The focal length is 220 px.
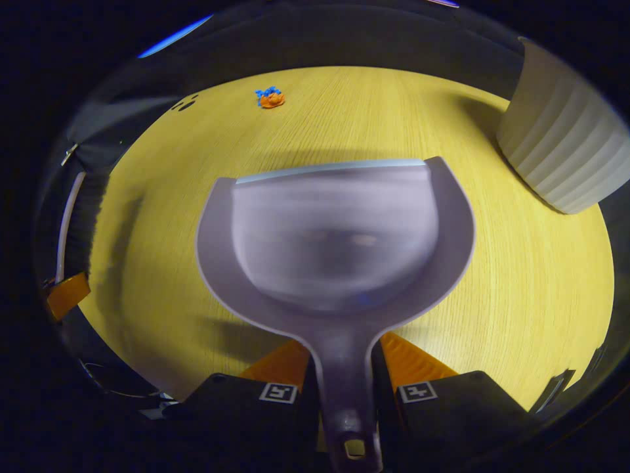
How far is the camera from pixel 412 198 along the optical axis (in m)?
0.156

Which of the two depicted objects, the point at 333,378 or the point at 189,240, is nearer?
the point at 333,378

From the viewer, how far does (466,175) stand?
163 mm

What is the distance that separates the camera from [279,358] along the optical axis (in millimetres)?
98

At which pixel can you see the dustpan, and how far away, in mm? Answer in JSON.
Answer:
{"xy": [335, 242], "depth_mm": 158}

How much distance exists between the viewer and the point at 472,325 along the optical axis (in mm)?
113

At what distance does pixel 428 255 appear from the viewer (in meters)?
0.140

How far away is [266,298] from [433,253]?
131 millimetres

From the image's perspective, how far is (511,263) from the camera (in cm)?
12.2

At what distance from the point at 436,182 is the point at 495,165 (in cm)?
11.2

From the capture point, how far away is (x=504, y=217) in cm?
13.9

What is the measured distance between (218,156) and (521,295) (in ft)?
1.177

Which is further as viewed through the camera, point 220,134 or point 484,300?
point 220,134

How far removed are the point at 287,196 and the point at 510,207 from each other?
0.220 meters

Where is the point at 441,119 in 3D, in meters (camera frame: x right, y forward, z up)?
(0.160, 0.202, 0.182)

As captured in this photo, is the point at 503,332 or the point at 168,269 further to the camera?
the point at 168,269

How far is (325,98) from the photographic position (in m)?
0.242

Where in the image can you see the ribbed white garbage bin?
(565, 157)

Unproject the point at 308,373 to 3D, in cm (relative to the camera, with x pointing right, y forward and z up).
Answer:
(-0.6, 8.4, -7.6)
